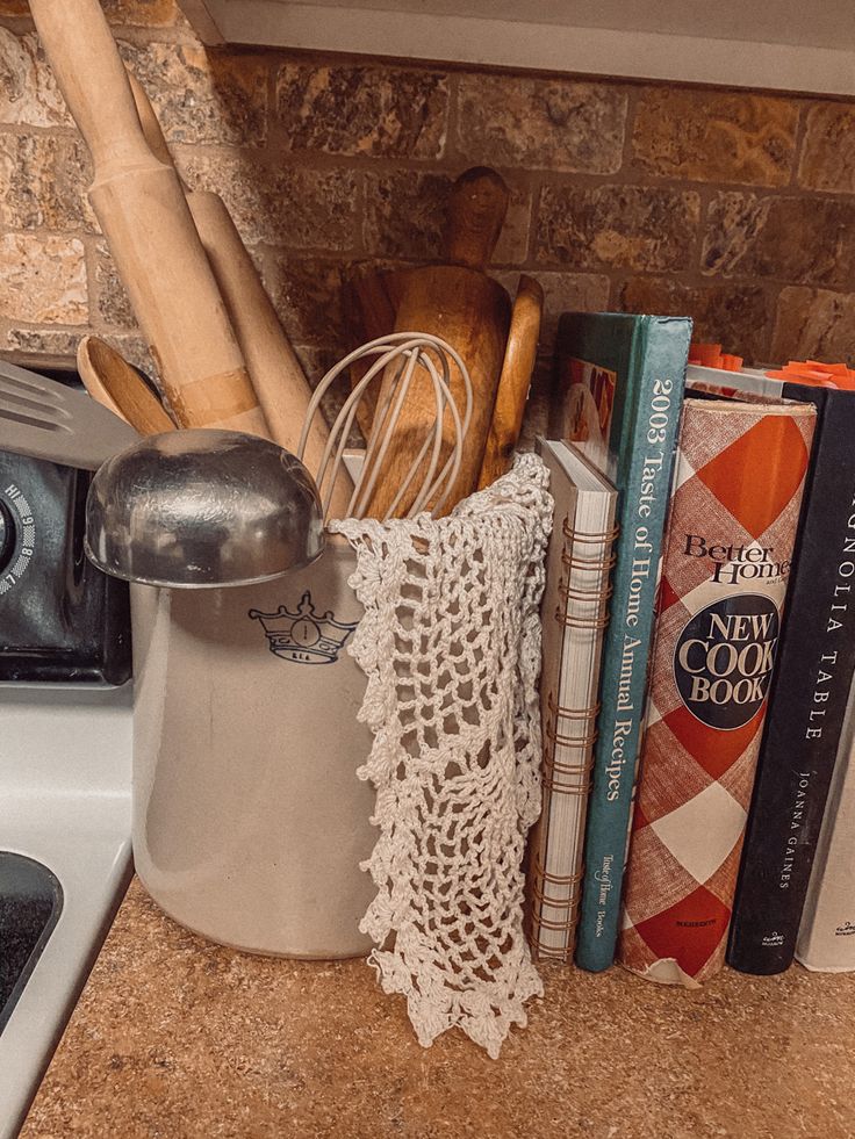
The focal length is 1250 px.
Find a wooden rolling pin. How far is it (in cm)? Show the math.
Location: (250, 316)
Endpoints: (131, 76), (344, 514)
Size in the image = √((344 - 131)² + (514 - 76)²) = 487 px
Real size ≈ 23.7 cm
Distance = focal length · real size / size in the image = 1250 · 23.7 / 487 = 60.8 cm
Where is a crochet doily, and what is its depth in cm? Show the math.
Location: (455, 748)
Endpoints: (451, 1026), (469, 497)
Size in the image = √((469 - 451)² + (1026 - 497)²) = 529 px
Real size ≈ 21.8 cm
Distance = focal length · real size / size in the image = 1250 · 21.8 / 529 = 51.5 cm
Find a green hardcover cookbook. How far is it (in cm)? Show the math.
Location: (638, 461)
Endpoints: (605, 967), (629, 317)
Size in the image = √((629 - 605)² + (967 - 317)²) = 650 px
Real size ≈ 26.9 cm
Distance = focal length · real size / size in the image = 1250 · 26.9 / 650 = 51.7 cm
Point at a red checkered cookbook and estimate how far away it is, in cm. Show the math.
Location: (710, 677)
Endpoints: (663, 979), (752, 403)
Size in the image = √((752 - 663)² + (979 - 403)²) = 583 px
Real size ≈ 23.9 cm
Distance = focal length · real size / size in the image = 1250 · 23.9 / 583 = 51.2 cm
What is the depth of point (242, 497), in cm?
44.7
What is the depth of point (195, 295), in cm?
53.3
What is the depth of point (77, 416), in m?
0.527
